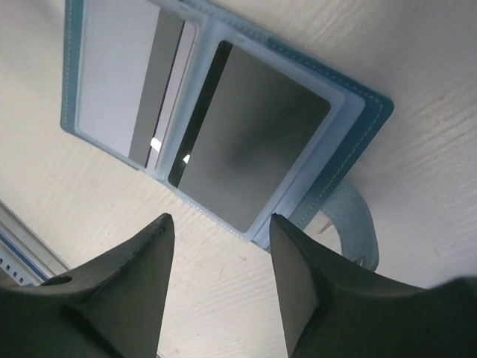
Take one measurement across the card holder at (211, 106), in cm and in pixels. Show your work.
Real size: about 15.9 cm
Edges: (64, 29), (339, 182)
Apparent size = sqrt((339 - 64)^2 + (182 - 29)^2) = 315 px
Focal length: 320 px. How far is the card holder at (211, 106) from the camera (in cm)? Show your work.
Distance from the camera = focal length * real size / apparent size = 320 * 15.9 / 315 = 16.2 cm
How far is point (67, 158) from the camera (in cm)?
23.1
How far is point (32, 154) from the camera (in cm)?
24.5
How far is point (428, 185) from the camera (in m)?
0.140
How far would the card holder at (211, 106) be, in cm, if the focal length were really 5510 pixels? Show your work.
Distance from the camera = focal length * real size / apparent size = 5510 * 15.9 / 315 = 278.1 cm
